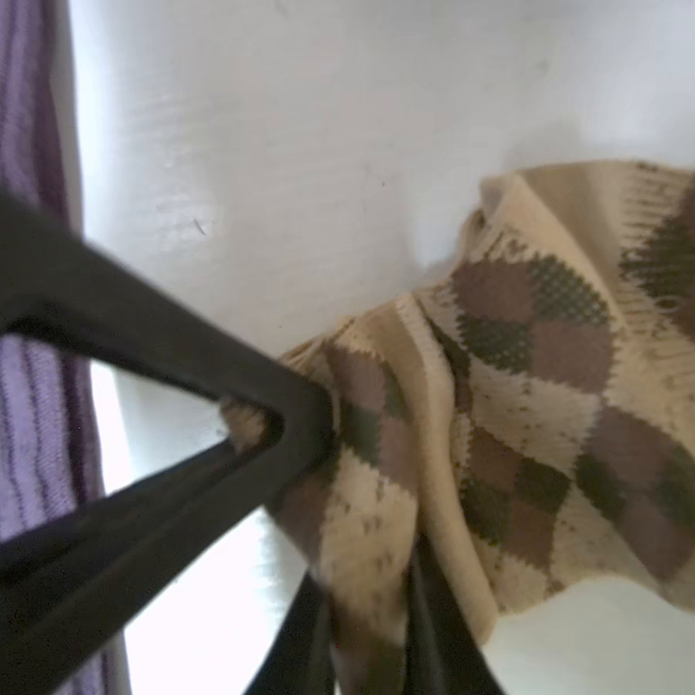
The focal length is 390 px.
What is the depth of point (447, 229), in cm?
10.0
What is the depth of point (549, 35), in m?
0.092
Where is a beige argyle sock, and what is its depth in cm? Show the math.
Position in the image: (646, 391)
Opposite edges: (559, 165), (646, 587)
Span in pixels = √((646 - 559)² + (587 - 165)²) = 431 px
Physical span ≈ 9.3 cm
Distance = focal length · physical span / span in pixels = 390 · 9.3 / 431 = 8.4 cm
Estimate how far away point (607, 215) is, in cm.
8.8
